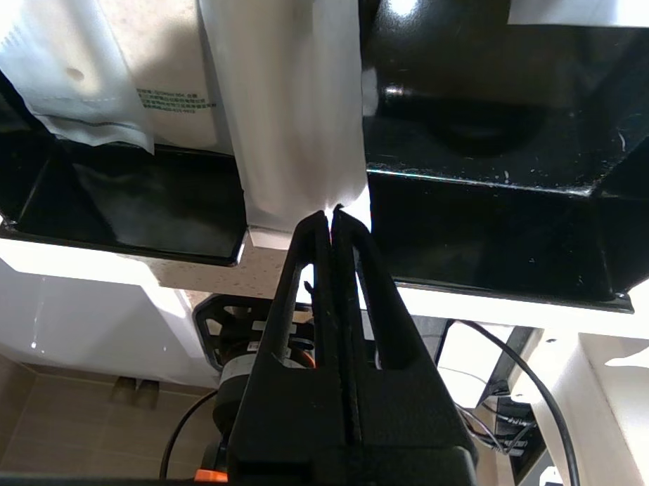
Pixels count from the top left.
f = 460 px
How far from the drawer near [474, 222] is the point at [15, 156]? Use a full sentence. Measured in 3D, the distance from the point at [15, 156] to the drawer near [474, 222] is 15.7 cm.
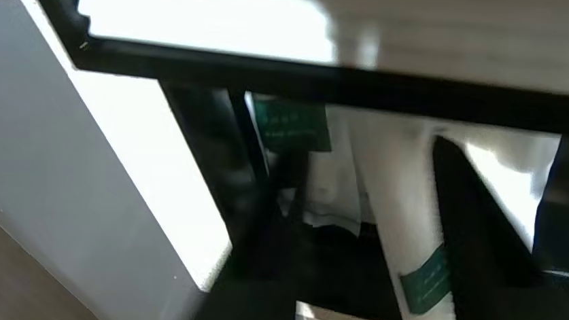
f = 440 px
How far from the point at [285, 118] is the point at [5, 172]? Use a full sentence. Measured in 3D, the distance from the point at [5, 172] to the point at [285, 118] is 101.5 cm.
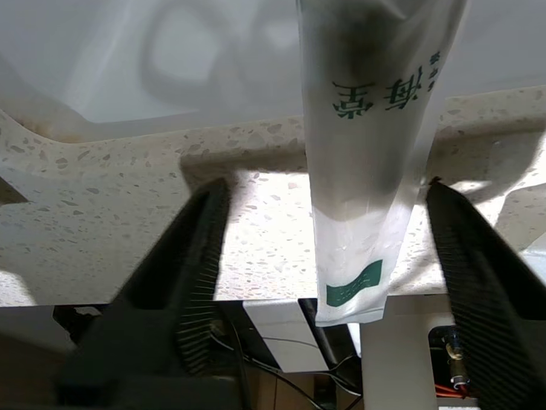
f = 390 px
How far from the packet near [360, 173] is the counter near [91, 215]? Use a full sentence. Measured in 3D, the distance from the counter near [91, 215] to the packet near [360, 173] is 12.0 cm.
